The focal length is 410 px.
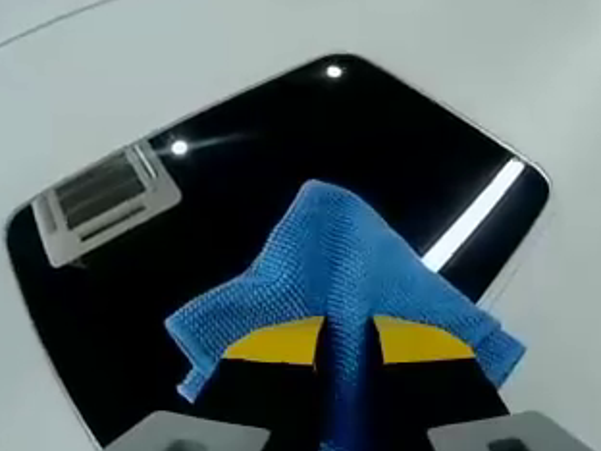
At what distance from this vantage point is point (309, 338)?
10.6 cm

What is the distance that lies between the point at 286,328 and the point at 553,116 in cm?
22.8

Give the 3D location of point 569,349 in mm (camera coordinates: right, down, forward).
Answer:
(108, 58, 138)

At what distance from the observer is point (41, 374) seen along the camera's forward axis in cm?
12.5

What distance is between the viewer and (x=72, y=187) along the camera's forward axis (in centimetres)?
17.1

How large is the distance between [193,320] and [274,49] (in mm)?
198

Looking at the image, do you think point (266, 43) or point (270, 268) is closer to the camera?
point (270, 268)

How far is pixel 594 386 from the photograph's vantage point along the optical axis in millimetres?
127

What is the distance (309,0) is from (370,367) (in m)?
0.295

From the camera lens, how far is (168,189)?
0.174 metres

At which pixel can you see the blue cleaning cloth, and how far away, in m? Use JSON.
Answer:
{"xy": [334, 266], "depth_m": 0.130}

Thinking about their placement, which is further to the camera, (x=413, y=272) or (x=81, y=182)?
(x=81, y=182)

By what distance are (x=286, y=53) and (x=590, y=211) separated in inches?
8.36

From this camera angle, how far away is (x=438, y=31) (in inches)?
11.10

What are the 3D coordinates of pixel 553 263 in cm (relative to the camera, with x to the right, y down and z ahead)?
(11.5, 2.3, 16.3)

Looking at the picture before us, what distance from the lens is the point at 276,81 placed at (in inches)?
8.77

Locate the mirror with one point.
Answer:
(214, 247)

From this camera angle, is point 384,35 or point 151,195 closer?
point 151,195

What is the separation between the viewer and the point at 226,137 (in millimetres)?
195
